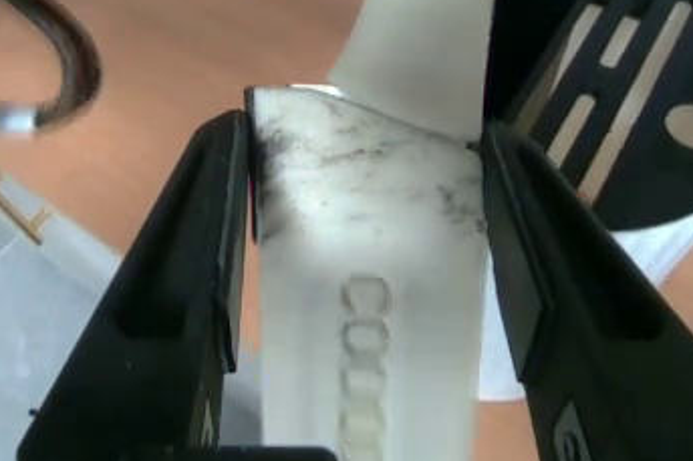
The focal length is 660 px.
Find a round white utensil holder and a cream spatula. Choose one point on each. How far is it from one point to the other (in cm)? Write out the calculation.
Round white utensil holder: pixel (661, 95), depth ≈ 22.7 cm
Cream spatula: pixel (369, 198), depth ≈ 11.9 cm
Offset across the image ≈ 11.4 cm
Depth offset = 22.7 − 11.9 = 10.8 cm
Straight-line distance = √(offset across the image² + depth offset²) = √(11.4² + 10.8²) = 15.7 cm
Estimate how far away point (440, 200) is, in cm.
11.8
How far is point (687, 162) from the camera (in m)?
0.21
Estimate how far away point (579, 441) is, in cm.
7.8
